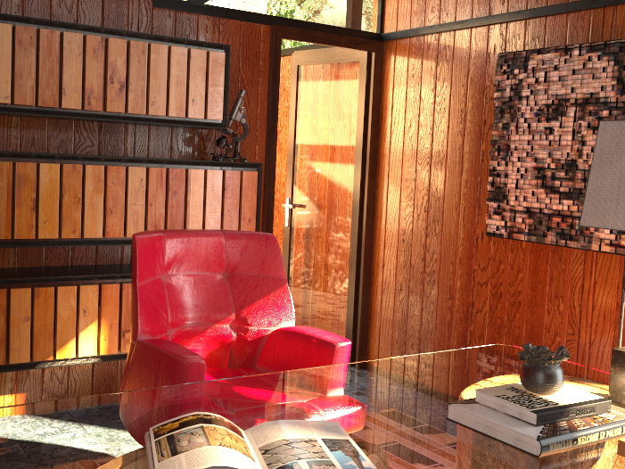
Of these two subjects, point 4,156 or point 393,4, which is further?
point 393,4

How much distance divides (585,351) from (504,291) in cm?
52

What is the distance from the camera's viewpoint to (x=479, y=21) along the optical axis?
152 inches

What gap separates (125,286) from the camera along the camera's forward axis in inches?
138

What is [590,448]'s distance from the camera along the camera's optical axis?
1712 mm

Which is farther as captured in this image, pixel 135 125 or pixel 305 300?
pixel 305 300

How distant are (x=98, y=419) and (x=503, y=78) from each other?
2.62m

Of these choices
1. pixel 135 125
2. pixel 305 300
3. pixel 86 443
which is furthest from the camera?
pixel 305 300

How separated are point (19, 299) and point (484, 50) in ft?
7.99

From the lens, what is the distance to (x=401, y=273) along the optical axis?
4416 millimetres

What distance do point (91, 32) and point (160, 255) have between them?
1162 millimetres

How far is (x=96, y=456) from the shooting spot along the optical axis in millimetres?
1541

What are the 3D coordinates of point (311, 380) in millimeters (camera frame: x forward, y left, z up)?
(2146, 2, -395)

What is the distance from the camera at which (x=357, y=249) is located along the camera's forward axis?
466cm

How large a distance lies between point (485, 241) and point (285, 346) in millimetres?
1537

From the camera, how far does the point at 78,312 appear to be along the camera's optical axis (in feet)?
11.2

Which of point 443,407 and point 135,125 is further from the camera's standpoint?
point 135,125

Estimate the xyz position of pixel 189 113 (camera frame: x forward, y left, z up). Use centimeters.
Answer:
(357, 56, 55)

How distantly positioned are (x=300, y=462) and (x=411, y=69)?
3.18 metres

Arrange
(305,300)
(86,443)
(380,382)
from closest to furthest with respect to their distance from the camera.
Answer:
(86,443) < (380,382) < (305,300)

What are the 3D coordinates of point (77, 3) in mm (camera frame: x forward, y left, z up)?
(3561, 1060, 1042)

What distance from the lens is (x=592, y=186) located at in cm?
202

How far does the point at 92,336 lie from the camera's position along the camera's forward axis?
3435 millimetres
